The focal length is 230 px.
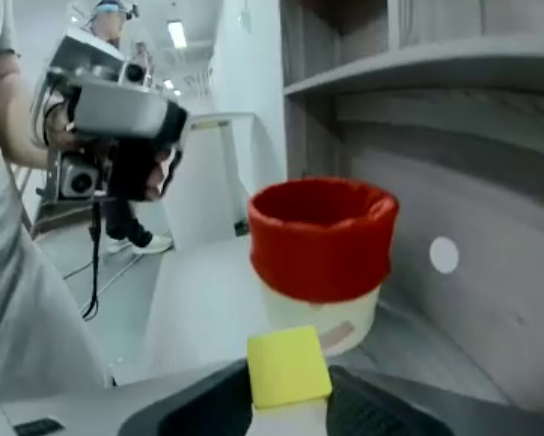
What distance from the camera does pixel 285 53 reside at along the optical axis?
1.318 ft

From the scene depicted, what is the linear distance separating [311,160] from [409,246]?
0.274m

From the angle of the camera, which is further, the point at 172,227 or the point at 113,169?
the point at 172,227

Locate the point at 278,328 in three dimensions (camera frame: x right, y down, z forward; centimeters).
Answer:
(0.7, 15.1, 28.9)

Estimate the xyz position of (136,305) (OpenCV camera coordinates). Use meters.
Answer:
(-0.708, 0.431, 1.036)

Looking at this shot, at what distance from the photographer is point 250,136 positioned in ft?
5.012

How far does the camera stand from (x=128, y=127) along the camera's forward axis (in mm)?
118

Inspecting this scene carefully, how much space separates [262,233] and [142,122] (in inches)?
5.94

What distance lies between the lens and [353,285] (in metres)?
0.222

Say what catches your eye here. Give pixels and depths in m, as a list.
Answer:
- yellow block (290, 368): 0.090 m

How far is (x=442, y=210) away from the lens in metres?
0.267

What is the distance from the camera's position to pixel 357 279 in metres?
0.220

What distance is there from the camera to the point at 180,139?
132 millimetres

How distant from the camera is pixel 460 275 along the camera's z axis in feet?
0.797

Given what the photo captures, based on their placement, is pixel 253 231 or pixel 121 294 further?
pixel 121 294

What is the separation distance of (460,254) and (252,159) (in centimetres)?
149.1

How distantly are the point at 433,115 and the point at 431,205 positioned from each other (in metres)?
0.126

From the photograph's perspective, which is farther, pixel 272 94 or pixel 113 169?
pixel 272 94
